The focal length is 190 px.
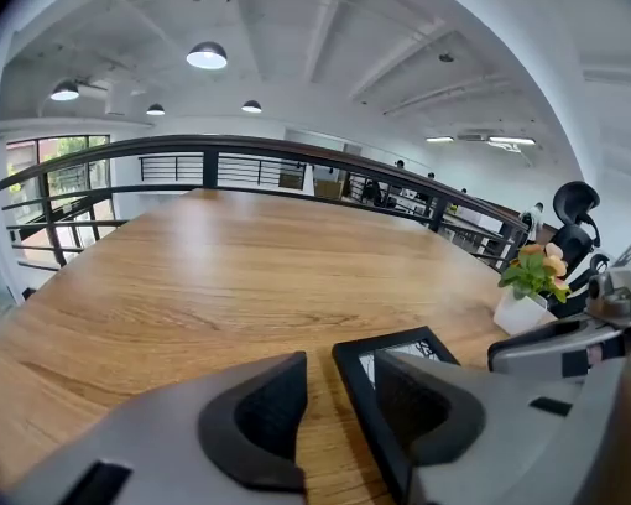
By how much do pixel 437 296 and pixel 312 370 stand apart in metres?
0.23

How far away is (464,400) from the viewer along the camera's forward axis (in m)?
0.03

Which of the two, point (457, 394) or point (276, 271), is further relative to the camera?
point (276, 271)

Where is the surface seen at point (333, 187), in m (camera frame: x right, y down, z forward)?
(0.554, -2.106, 5.841)

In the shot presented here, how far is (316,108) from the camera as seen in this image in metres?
4.55

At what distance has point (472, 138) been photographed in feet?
11.50

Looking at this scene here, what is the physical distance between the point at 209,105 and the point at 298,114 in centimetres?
251.0

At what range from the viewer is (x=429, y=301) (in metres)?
0.24

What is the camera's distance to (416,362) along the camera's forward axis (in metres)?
0.07

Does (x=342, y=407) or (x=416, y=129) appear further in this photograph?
(x=416, y=129)

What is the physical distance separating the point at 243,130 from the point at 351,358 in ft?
20.59

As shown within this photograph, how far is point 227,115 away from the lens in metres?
4.50

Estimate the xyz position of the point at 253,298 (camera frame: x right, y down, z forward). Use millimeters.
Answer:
(-68, 50, 196)

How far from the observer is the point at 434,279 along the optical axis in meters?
0.31

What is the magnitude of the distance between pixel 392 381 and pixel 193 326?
16.6 centimetres

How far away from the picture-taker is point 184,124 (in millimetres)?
4285

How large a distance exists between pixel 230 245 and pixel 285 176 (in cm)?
585.4

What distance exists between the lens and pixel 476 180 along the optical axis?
4.00 metres

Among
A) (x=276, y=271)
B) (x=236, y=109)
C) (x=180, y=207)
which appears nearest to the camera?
(x=276, y=271)

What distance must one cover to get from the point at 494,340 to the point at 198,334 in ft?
1.13

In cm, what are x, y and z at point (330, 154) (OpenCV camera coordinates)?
(6.2, -43.9, 77.8)

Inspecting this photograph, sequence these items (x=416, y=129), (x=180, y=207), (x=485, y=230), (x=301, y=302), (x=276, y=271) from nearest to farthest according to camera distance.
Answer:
(x=301, y=302), (x=276, y=271), (x=180, y=207), (x=485, y=230), (x=416, y=129)
